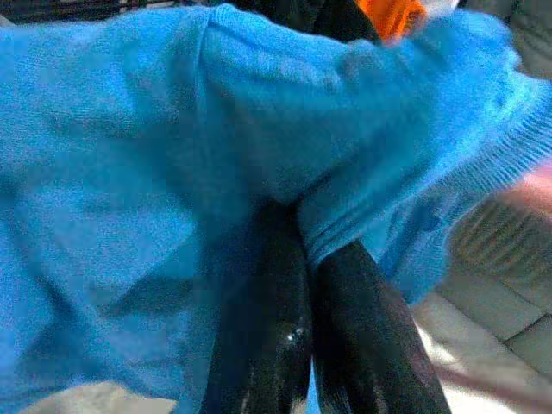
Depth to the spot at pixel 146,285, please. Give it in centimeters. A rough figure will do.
About 11 centimetres
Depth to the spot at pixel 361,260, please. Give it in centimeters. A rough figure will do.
About 7 centimetres
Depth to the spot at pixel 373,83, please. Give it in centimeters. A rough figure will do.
About 6 centimetres
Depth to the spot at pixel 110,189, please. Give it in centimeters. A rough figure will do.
About 9 centimetres
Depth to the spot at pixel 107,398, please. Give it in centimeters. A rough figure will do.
About 72 centimetres
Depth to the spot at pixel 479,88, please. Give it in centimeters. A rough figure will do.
About 6 centimetres
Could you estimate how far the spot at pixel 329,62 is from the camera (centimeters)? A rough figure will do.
About 7 centimetres
